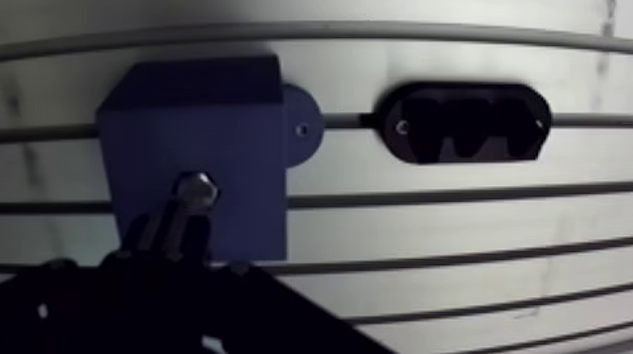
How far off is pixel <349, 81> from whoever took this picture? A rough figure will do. 262 mm
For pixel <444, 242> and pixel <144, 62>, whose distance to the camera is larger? pixel <444, 242>
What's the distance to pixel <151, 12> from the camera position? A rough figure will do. 233 mm
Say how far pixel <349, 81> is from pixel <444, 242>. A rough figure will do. 126 mm
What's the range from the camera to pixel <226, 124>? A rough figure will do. 191 mm
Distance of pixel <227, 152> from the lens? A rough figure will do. 197 mm
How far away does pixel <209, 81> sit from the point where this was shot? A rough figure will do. 215 mm
